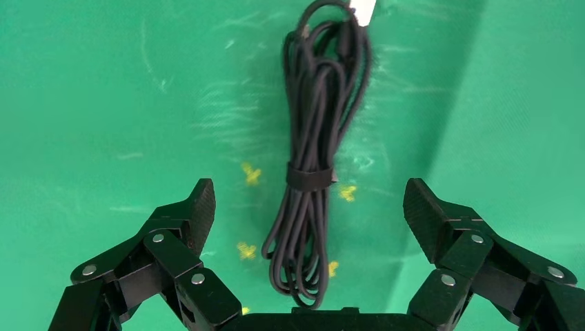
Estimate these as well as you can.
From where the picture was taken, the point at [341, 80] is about 156 mm away.
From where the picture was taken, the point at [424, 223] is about 134 mm away.
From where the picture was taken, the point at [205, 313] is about 74 mm away.
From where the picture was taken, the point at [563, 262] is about 198 mm away.
